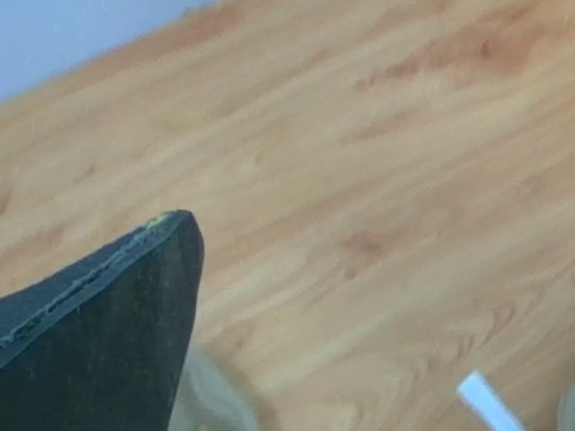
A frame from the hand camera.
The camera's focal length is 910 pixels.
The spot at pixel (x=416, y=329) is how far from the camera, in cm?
52.0
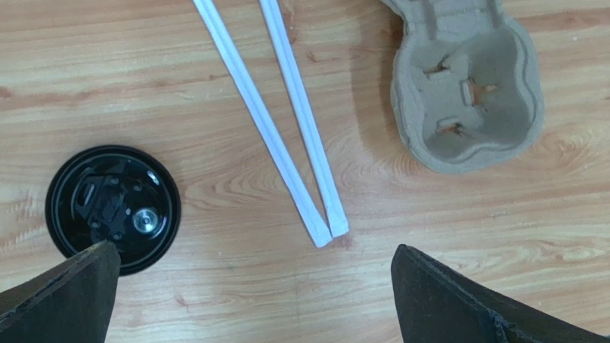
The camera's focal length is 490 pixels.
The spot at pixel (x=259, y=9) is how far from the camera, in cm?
36.8
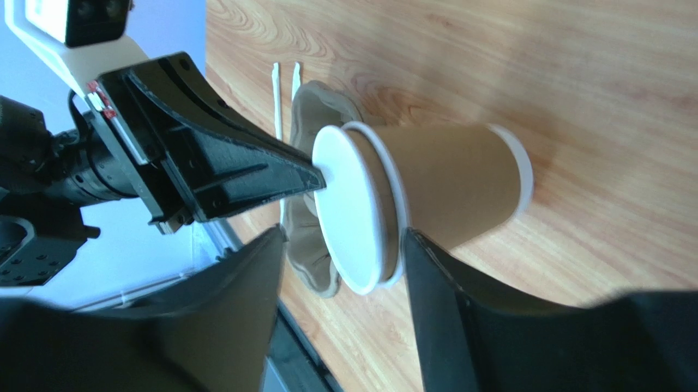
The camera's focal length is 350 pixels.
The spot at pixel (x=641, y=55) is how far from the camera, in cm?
17.2
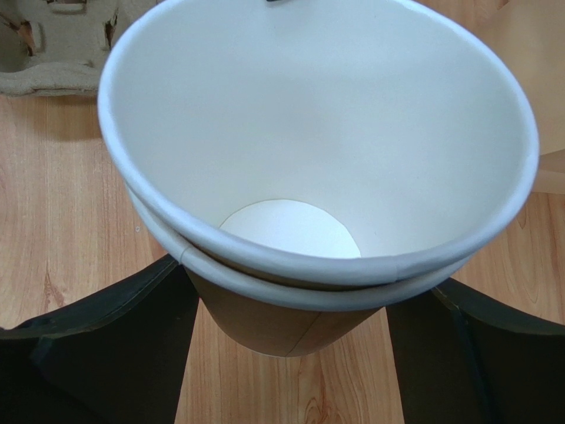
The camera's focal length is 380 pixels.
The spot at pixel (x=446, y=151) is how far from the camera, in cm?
10.1
